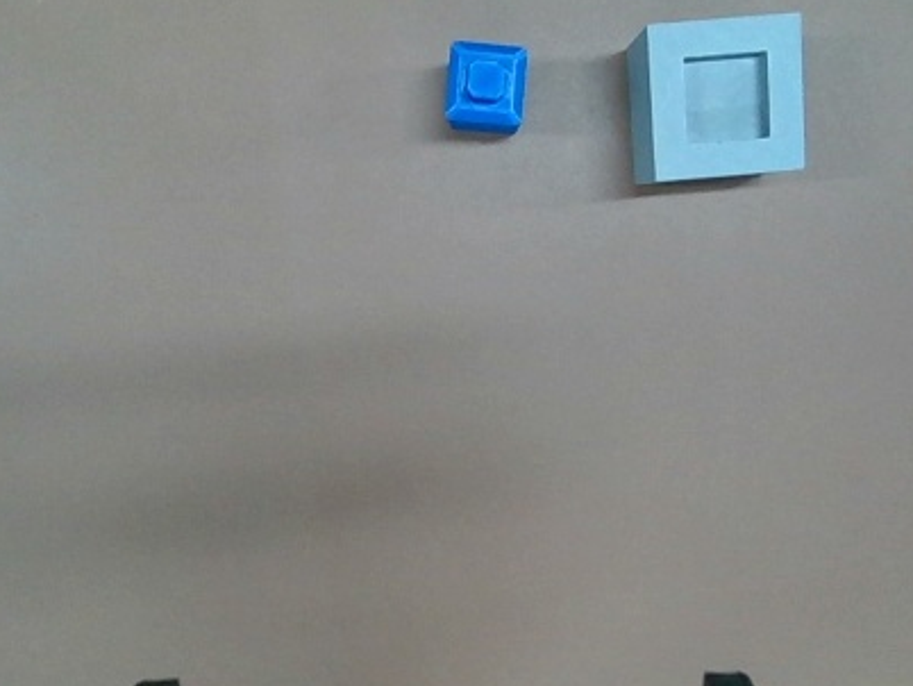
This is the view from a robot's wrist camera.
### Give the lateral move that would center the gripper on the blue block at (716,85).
13.2 centimeters right, more or less.

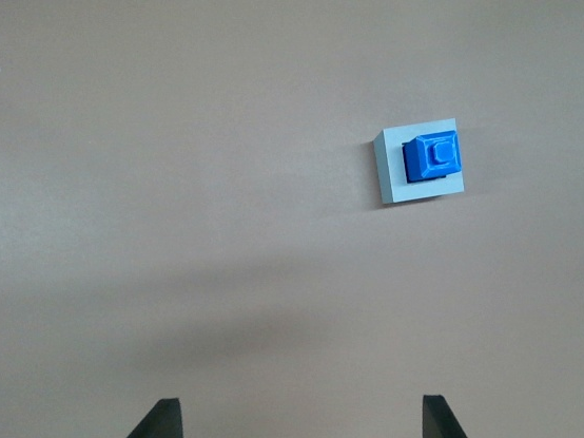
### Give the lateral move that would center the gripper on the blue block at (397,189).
9.0 centimeters right, more or less.

